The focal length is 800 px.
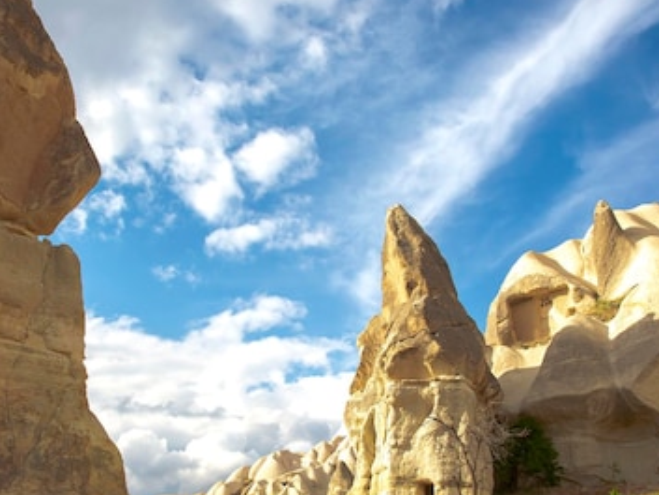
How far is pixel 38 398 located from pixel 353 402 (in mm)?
16421

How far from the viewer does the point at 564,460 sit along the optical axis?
1026 inches

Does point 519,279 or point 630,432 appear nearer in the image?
point 630,432

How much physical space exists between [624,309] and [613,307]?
148 cm

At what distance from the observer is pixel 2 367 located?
11.9m

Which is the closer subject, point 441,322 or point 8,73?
point 8,73

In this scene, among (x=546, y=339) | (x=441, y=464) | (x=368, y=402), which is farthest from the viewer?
(x=546, y=339)

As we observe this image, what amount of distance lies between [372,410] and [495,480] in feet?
16.4

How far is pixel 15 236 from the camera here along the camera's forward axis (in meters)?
13.0

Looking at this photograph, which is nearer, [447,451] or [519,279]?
[447,451]

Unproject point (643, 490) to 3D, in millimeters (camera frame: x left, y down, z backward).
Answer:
(-8857, 6885, -22666)

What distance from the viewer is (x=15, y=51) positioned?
44.6ft

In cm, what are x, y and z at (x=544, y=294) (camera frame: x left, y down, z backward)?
(-939, 209, -3554)

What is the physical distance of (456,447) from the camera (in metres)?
20.2

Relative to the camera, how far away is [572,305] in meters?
33.7

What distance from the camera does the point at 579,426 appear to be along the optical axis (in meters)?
26.6

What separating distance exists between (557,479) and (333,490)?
1012cm

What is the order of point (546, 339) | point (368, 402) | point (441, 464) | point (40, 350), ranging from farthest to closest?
point (546, 339) → point (368, 402) → point (441, 464) → point (40, 350)

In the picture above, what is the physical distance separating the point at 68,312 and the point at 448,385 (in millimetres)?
11583

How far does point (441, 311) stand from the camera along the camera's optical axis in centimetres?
2277

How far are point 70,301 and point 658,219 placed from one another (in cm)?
3255

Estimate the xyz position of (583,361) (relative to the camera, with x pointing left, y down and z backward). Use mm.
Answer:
(-8677, 3933, -27651)

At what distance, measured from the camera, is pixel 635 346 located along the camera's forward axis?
90.1 ft
